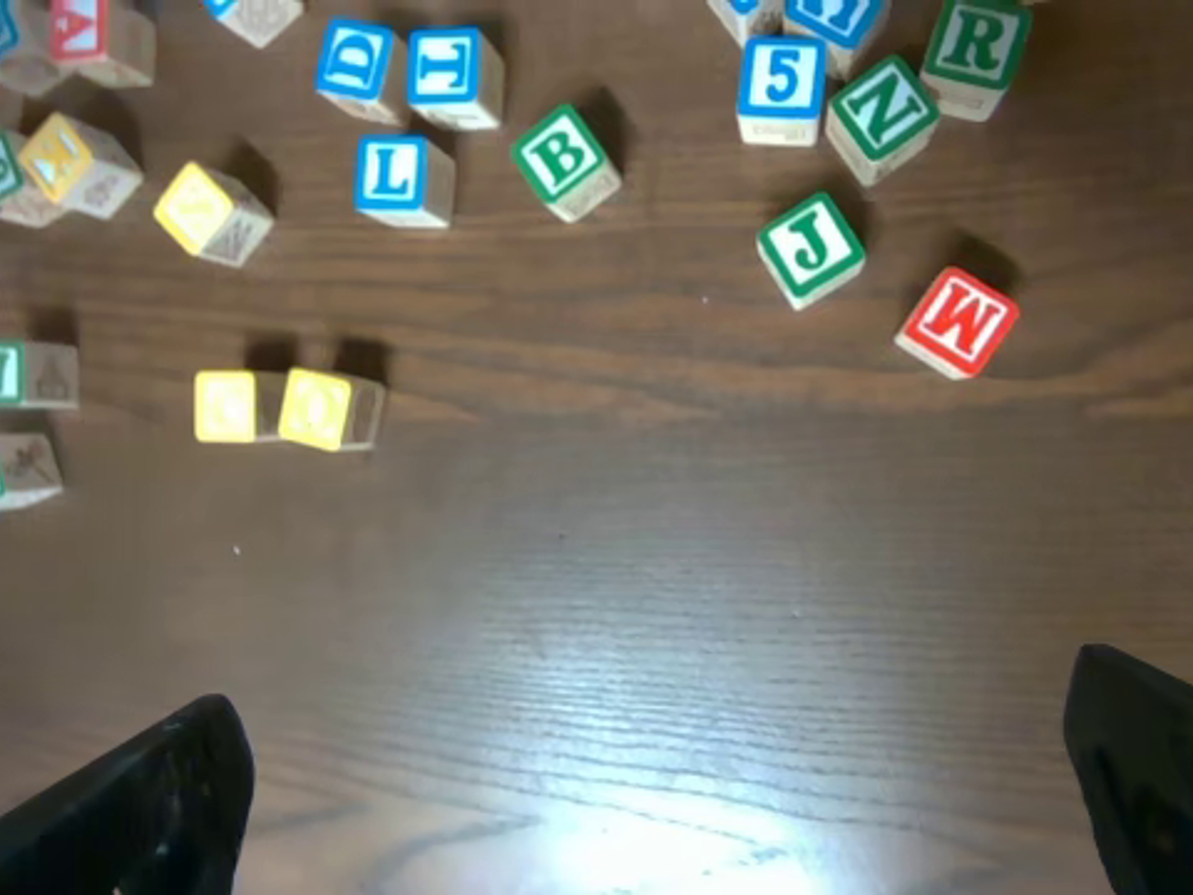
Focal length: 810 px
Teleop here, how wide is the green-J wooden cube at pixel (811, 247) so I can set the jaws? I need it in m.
0.033 m
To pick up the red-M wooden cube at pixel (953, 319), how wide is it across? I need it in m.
0.031 m
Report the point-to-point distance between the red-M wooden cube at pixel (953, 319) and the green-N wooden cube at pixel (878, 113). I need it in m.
0.079 m
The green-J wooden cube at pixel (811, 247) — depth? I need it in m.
0.296 m
